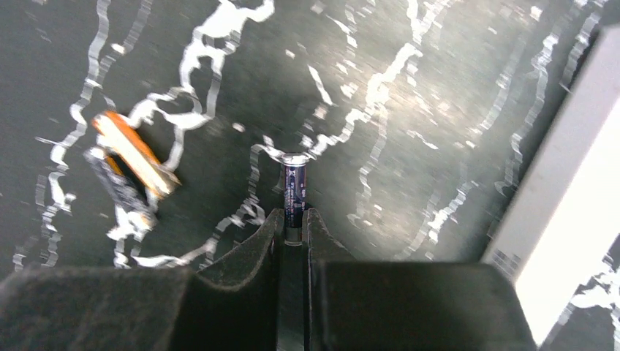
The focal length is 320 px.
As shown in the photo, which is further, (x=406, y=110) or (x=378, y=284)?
(x=406, y=110)

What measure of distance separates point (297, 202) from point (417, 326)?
116mm

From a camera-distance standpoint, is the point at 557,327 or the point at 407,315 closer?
the point at 407,315

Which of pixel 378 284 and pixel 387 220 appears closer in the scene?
pixel 378 284

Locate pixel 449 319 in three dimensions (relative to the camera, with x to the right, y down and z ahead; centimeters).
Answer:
(1.4, 1.4, 3.1)

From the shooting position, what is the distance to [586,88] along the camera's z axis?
128 mm

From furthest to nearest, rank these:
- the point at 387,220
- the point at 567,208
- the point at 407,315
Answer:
1. the point at 387,220
2. the point at 567,208
3. the point at 407,315

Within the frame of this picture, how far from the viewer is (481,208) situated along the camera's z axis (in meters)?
0.151

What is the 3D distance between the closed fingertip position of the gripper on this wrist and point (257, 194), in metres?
0.020

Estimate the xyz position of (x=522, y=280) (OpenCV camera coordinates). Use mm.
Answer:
(87, 42, 129)

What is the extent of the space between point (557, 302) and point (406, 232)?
65 mm

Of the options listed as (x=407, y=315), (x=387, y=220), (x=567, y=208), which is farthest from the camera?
(x=387, y=220)

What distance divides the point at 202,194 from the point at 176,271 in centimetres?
12.3

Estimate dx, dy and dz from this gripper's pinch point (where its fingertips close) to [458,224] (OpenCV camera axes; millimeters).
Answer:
(79, 4, 4)

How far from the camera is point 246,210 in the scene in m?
0.153

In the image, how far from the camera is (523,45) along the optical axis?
134 millimetres

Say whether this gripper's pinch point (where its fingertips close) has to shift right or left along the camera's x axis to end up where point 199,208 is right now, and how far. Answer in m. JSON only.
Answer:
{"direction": "left", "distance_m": 0.046}

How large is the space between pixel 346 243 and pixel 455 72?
92mm

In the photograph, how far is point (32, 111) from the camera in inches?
5.66

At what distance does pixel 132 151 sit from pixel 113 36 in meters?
0.050

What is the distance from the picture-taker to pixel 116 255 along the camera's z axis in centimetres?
16.0

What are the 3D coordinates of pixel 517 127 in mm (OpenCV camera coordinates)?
(93, -23, 142)

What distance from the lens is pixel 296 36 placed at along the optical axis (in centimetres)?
13.5

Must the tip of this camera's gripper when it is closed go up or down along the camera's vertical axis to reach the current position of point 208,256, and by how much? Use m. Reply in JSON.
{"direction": "down", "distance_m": 0.021}

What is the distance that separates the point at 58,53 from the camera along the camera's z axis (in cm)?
13.8

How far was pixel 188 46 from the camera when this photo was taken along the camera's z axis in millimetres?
136

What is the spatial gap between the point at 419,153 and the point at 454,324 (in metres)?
0.123
